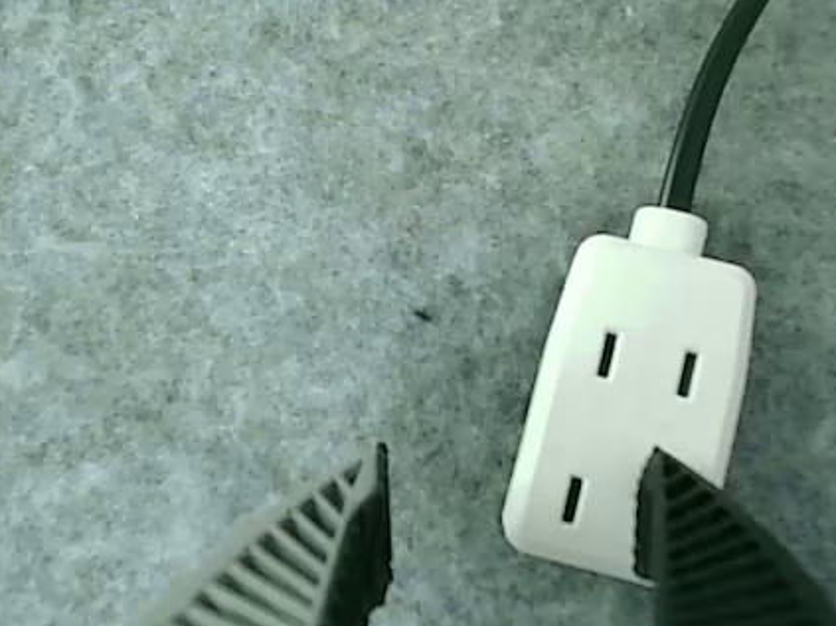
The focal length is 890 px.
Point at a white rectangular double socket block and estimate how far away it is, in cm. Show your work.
Pixel: (647, 354)
Opposite edges: (595, 572), (683, 211)
Size in the image = sqrt((683 - 595)^2 + (572 - 211)^2) = 372 px
Physical size ≈ 5.5 cm
Distance = focal length * physical size / size in the image = 890 * 5.5 / 372 = 13.2 cm
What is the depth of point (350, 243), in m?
0.158
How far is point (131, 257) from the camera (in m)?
0.161
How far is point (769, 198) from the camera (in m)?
0.152
